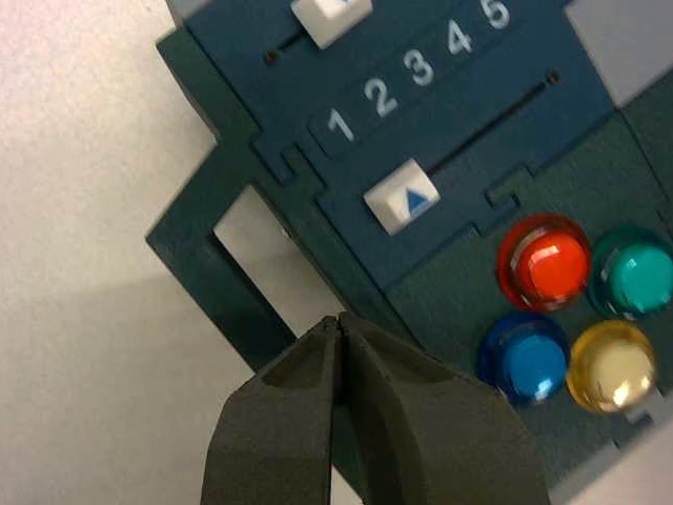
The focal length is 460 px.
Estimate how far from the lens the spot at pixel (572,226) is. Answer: Looking through the camera, the spot at pixel (572,226) is about 6.0 inches away.
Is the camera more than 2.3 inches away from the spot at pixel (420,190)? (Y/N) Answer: Y
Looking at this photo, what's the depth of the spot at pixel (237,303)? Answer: From the lens, the spot at pixel (237,303) is about 5.4 inches away.
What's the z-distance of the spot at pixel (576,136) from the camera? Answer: The image puts the spot at pixel (576,136) at a depth of 5.9 inches.
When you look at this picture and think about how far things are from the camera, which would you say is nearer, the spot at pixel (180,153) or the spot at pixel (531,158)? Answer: From the camera's viewpoint, the closer of the spot at pixel (180,153) and the spot at pixel (531,158) is the spot at pixel (531,158).
